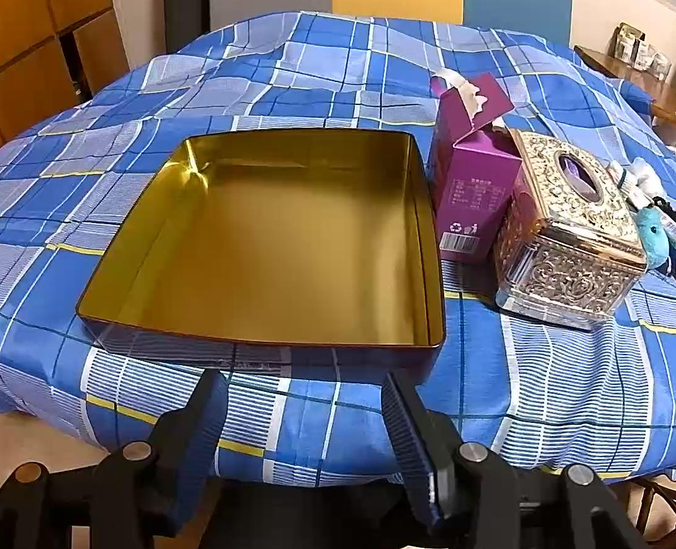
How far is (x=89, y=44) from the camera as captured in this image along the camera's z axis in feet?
3.13

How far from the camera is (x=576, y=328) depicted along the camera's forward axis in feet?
0.99

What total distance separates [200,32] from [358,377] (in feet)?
4.07

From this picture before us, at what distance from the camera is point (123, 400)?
10.39 inches

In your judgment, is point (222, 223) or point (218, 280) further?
point (222, 223)

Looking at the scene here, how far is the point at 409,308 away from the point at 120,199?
14.84 inches

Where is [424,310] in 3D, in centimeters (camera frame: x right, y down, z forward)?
(6.9, 2.9, 29.7)

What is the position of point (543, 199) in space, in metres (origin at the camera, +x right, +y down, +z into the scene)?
(0.156, -0.056, 0.254)

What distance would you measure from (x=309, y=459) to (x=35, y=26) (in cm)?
132.0

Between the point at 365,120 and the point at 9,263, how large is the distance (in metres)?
0.54

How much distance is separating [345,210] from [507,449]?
277 mm

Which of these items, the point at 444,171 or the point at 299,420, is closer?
the point at 299,420

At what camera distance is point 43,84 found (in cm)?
80.3

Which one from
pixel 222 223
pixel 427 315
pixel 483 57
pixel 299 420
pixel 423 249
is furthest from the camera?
pixel 483 57

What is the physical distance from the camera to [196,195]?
1.408 ft

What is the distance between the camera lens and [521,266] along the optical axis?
0.27 metres

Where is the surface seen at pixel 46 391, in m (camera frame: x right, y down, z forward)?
(-0.271, 0.112, 0.270)

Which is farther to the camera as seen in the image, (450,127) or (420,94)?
(420,94)

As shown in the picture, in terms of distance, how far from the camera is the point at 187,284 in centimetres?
33.5

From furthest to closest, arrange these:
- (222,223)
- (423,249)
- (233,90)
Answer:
1. (233,90)
2. (222,223)
3. (423,249)

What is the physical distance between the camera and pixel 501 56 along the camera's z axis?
2.442 feet

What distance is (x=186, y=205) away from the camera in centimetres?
41.4

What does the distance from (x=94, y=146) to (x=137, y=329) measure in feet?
1.55
